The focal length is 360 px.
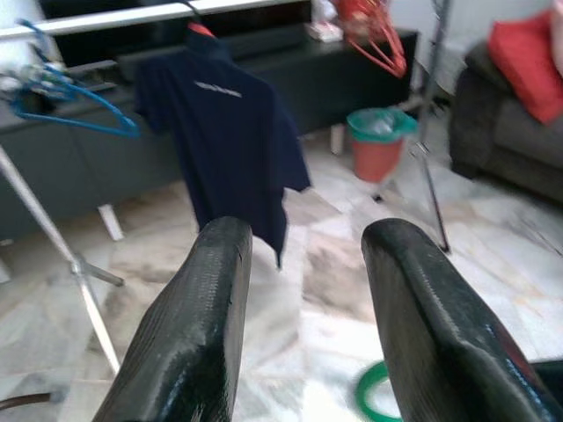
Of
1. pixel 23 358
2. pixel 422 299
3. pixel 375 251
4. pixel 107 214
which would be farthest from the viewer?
pixel 107 214

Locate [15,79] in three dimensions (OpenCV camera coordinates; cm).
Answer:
(-89.2, -43.0, 116.3)

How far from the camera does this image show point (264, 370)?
91.8 cm

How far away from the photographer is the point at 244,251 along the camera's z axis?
84mm

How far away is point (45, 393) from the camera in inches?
33.80

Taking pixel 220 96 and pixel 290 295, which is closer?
pixel 220 96

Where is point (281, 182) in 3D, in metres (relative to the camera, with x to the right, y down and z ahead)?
(-0.008, -0.060, 0.782)

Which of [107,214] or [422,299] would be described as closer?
[422,299]

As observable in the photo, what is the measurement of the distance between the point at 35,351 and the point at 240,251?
119.0 cm

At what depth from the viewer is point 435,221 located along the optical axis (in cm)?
123.2

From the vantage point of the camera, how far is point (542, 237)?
4.119 ft

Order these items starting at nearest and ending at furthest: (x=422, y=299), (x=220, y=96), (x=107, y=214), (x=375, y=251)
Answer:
(x=422, y=299) < (x=375, y=251) < (x=220, y=96) < (x=107, y=214)

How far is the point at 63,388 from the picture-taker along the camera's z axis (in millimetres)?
894

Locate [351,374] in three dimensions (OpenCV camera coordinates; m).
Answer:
(0.168, 0.422, 0.901)

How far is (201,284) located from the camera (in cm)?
6.4

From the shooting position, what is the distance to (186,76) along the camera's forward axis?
756 mm

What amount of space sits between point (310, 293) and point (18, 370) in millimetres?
825

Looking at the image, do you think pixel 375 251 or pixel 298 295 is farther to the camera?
pixel 298 295

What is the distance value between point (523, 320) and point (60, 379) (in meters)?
1.268

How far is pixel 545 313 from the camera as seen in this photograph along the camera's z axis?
101.1 centimetres

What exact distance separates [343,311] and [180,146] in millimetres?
652

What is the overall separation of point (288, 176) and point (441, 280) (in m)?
0.714

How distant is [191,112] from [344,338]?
71.3 centimetres
